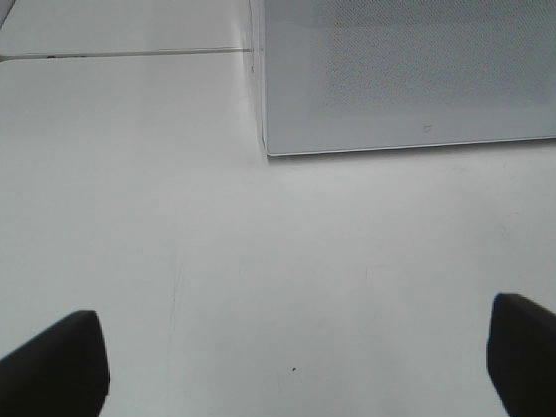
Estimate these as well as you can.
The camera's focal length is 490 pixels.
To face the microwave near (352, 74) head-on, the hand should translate 5.5 cm right and 3.4 cm up.
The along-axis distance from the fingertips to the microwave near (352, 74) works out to 38.2 cm.
